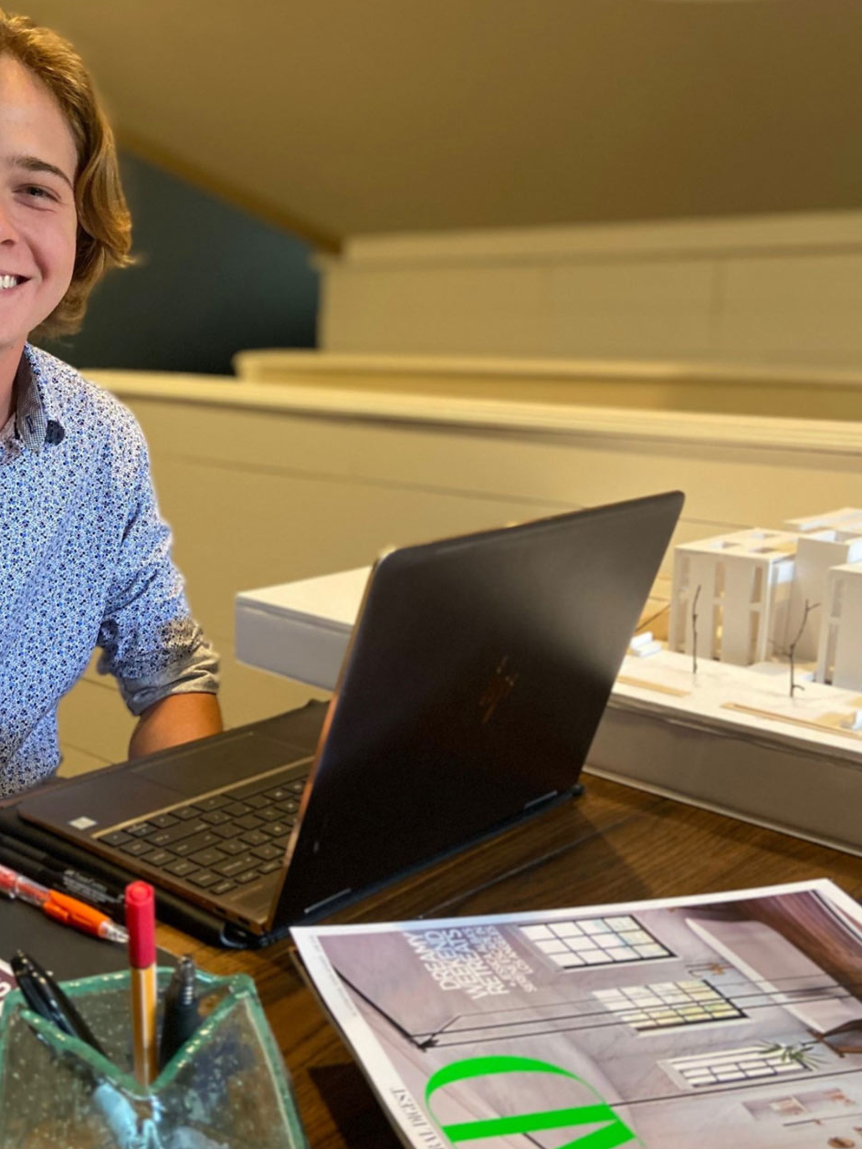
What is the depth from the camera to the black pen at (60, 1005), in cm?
51.2
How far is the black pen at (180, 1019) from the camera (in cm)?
49.6
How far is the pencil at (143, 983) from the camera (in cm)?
48.1
